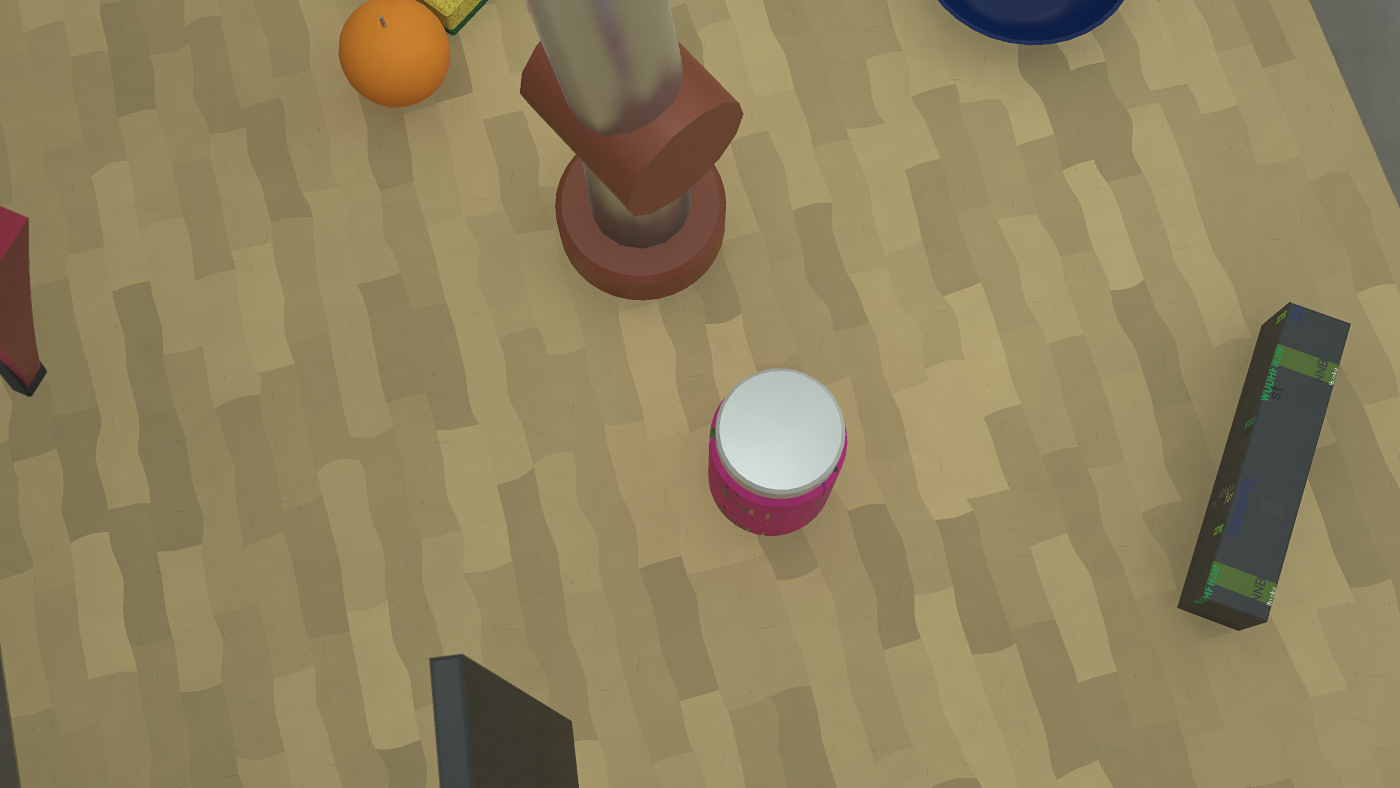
What's the camera's distance to the box at <1264, 468> in centimetres? Tell me briefly. Answer: Around 79.1cm.
How much depth separates the spot at <591, 128> from the spot at <864, 591> in centimetres? Tell me briefly. Answer: Approximately 12.5cm.
What depth would a depth sensor at the camera report for the jar at <775, 451> in centimetres? Answer in a sentence. Answer: The depth is 72.4cm.
Quick check: how far is the box at <1264, 468> from the jar at <775, 451> in centimetres? Tell me briefly. Answer: roughly 27.9cm
So how far is the spot at <1046, 87> from the spot at <509, 98> in centimetres? Tell me briefly. Answer: roughly 33.4cm
Checking: how far is the spot at <509, 98> from my camera right now in centimetres? Answer in a sentence. Answer: It's 89.8cm away.
The spot at <1254, 596> closer than 38cm to the lens? Yes or no? Answer: No.
